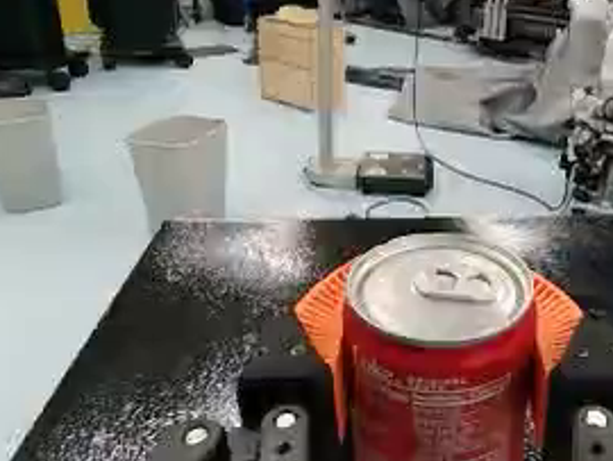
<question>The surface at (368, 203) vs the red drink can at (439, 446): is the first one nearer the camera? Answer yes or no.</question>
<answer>No</answer>
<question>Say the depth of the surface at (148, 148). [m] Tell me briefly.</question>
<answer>Roughly 1.99 m.</answer>
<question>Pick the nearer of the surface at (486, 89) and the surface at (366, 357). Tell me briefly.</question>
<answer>The surface at (366, 357), it seems.</answer>
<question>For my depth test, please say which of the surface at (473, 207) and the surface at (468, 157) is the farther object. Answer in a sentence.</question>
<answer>The surface at (468, 157) is more distant.</answer>
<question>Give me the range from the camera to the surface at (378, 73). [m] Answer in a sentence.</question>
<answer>It's roughly 4.76 m from the lens.</answer>
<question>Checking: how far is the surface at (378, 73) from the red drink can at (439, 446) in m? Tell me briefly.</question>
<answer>4.87 m or so.</answer>
